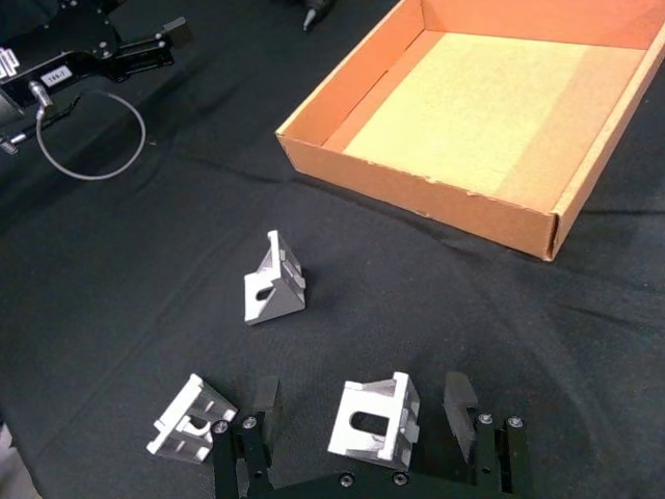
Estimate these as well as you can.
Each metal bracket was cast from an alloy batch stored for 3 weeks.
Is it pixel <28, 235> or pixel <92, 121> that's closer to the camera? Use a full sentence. In the depth comparison of pixel <28, 235> and pixel <92, 121>, the closer one is pixel <28, 235>.
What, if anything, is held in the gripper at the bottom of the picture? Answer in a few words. Nothing; the jaws are open.
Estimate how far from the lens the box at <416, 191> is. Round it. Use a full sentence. Measured from the camera, the box at <416, 191> is 25 cm away.
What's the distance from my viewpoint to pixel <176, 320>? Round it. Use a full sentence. The distance from the camera to pixel <176, 320> comes out to 28 cm.
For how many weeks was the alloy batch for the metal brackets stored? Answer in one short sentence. The alloy batch was stored for 3 weeks.
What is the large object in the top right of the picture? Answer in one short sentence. It is an open cardboard box.
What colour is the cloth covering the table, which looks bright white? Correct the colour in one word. Black
